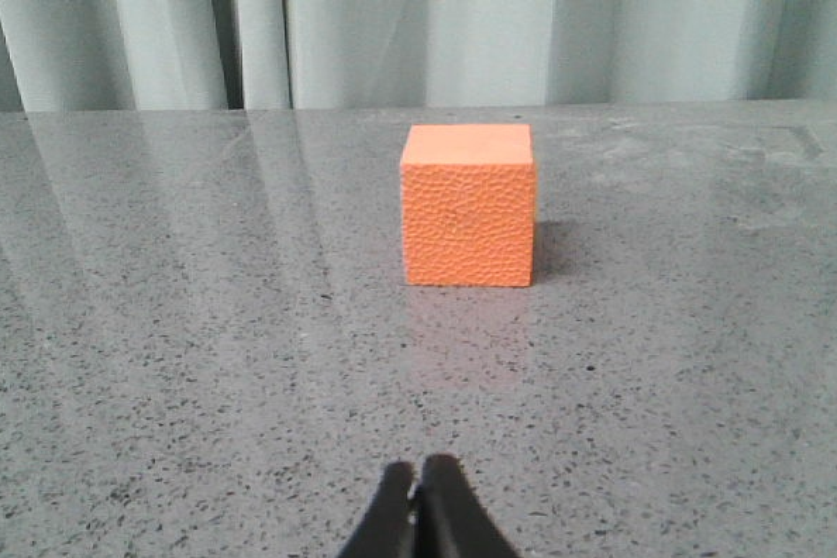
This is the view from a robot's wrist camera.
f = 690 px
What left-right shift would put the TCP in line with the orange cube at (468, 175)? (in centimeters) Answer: right 1.7
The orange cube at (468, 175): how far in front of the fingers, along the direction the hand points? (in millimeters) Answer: 203
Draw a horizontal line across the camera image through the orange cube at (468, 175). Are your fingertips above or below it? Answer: below
